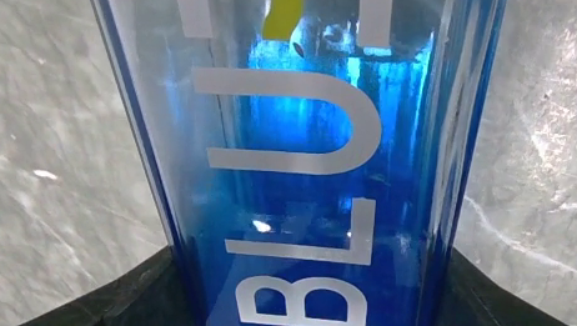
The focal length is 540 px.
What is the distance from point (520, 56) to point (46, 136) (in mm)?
157

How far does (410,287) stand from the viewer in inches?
4.45

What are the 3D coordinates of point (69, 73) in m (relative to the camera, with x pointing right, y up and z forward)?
(-0.068, 0.028, 0.176)

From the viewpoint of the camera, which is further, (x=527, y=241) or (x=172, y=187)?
(x=527, y=241)

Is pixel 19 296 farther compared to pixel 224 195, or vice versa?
pixel 19 296

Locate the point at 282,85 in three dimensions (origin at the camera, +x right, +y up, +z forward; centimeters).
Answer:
(-0.1, 1.3, 9.0)

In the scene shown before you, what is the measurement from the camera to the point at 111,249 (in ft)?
0.75

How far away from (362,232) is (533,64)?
7.6 cm

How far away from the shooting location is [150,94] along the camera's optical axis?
9.5 cm

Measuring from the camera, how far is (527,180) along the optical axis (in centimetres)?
16.7

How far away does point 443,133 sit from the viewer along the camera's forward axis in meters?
0.09

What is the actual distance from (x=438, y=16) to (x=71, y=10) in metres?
0.12

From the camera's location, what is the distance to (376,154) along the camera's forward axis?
0.10 m

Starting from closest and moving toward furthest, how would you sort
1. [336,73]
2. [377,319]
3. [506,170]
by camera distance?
[336,73] < [377,319] < [506,170]

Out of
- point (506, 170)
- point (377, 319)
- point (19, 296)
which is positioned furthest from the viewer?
point (19, 296)

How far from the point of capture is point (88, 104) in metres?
0.18

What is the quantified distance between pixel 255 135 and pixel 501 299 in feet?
0.17

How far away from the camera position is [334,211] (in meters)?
0.10

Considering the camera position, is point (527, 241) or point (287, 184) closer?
point (287, 184)

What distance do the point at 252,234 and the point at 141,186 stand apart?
0.10 metres

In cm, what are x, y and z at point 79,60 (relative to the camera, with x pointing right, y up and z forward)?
(-6.3, 3.1, 17.2)

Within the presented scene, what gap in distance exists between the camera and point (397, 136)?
92 millimetres

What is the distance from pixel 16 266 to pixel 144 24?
0.20 m
